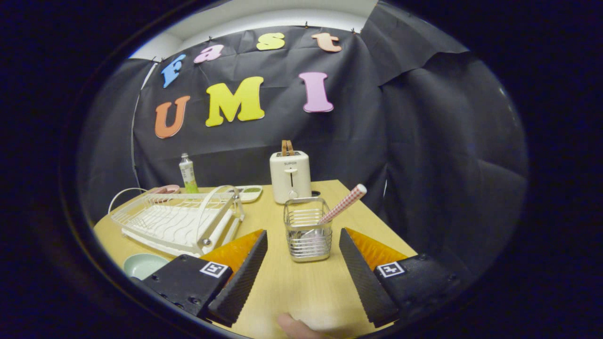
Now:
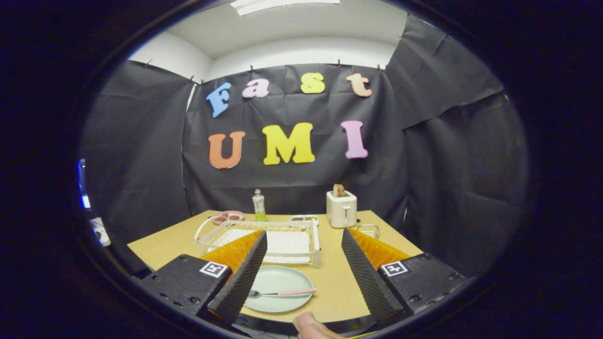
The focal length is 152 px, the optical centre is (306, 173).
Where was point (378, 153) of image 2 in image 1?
[347, 110]
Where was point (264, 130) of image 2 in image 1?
[209, 89]
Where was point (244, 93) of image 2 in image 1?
[195, 60]
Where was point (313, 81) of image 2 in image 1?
[272, 39]
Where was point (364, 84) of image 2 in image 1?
[333, 41]
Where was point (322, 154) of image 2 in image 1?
[274, 109]
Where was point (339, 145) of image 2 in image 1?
[296, 98]
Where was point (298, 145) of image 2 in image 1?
[245, 100]
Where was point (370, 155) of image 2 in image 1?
[337, 110]
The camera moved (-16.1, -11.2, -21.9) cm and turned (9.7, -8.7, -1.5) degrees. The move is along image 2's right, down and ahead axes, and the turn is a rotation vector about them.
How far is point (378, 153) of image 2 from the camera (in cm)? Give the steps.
Match in image 1: (347, 110)
Lens distortion: too large to triangulate
Estimated depth ~ 101.3 cm
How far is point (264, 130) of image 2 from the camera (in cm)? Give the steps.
Match in image 1: (209, 89)
Lens distortion: too large to triangulate
Estimated depth ~ 100.7 cm
